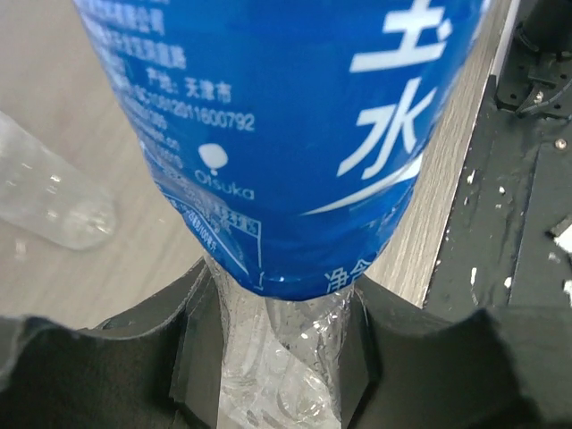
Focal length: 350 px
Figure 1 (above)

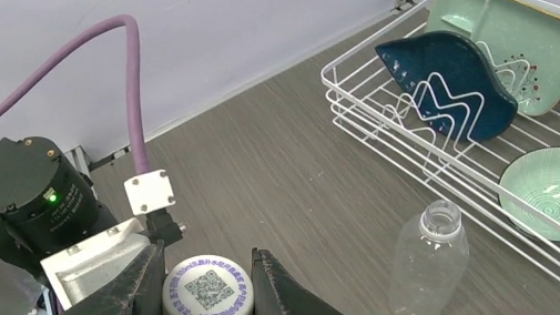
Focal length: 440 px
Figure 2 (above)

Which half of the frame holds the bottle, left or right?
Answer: right
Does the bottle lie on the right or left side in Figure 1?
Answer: left
